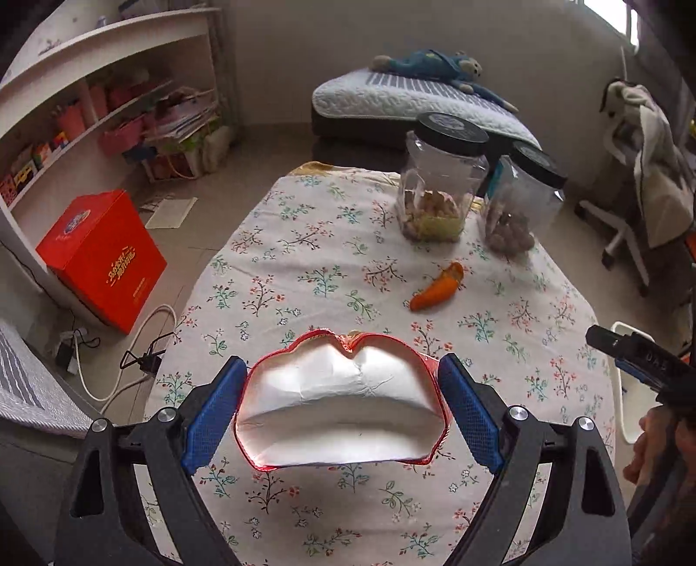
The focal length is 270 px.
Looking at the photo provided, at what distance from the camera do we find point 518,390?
0.797ft

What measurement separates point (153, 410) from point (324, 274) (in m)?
0.267

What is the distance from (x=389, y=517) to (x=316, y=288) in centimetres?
26.6

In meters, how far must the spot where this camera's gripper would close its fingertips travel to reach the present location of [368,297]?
0.186

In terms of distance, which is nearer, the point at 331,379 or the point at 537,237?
the point at 331,379

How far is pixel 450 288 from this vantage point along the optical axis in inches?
12.05

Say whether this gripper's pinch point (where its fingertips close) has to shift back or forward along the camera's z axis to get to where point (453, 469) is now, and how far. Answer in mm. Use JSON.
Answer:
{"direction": "forward", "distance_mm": 70}

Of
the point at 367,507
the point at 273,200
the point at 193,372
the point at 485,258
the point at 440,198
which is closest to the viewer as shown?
the point at 367,507

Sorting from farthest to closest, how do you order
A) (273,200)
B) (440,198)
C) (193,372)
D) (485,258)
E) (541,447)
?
(273,200), (485,258), (440,198), (193,372), (541,447)

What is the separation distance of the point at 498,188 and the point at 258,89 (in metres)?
1.160

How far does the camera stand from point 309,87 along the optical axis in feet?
3.039

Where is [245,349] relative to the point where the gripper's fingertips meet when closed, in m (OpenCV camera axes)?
(-0.105, 0.031, 0.142)

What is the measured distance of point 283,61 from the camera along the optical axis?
0.822m

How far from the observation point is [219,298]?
309 millimetres

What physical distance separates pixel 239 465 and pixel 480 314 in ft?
1.039

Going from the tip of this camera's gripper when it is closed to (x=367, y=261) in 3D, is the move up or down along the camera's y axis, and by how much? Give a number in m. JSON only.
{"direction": "up", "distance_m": 0.070}

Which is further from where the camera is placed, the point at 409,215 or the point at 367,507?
the point at 409,215

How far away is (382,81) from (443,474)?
791 millimetres

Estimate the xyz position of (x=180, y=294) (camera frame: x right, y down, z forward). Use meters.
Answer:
(-0.434, 0.016, 0.626)

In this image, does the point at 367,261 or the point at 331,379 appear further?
the point at 367,261

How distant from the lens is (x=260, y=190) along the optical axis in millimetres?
881

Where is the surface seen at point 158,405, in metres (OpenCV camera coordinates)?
(-0.205, 0.131, 0.226)

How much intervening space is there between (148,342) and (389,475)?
0.632m

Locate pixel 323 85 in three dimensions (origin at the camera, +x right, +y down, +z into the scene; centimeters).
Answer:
(-4.8, -50.9, 53.5)

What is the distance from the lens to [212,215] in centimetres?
81.2

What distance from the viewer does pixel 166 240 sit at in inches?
29.47

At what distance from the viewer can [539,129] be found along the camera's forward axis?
2.716ft
